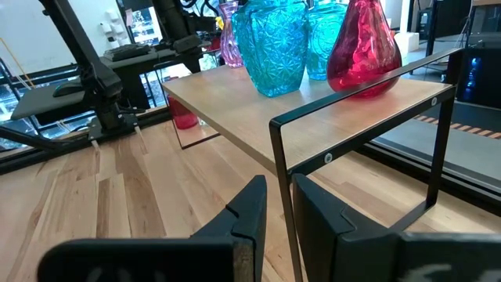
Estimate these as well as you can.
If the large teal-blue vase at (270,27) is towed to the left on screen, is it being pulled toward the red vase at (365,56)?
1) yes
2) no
2
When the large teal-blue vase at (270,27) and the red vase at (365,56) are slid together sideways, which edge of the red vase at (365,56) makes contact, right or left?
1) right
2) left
2
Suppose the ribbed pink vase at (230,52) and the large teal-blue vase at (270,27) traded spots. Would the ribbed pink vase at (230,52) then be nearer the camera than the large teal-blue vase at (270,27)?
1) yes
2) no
1
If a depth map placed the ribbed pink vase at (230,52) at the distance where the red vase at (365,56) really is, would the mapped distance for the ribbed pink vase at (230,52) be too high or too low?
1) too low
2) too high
1
